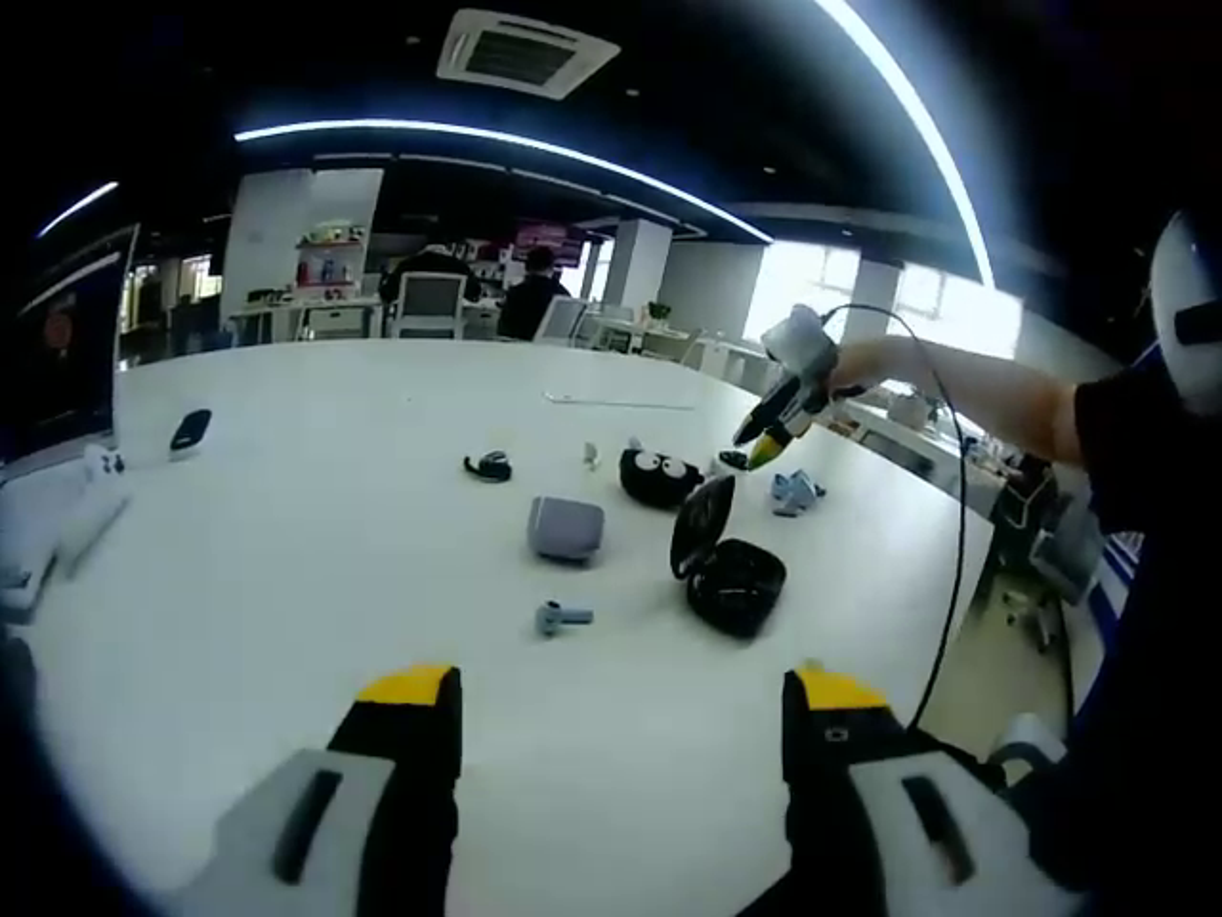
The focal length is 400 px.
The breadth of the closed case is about 48 millimeters.
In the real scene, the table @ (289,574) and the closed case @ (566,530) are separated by 178 millimeters, point to point.
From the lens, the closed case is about 248 millimeters away.
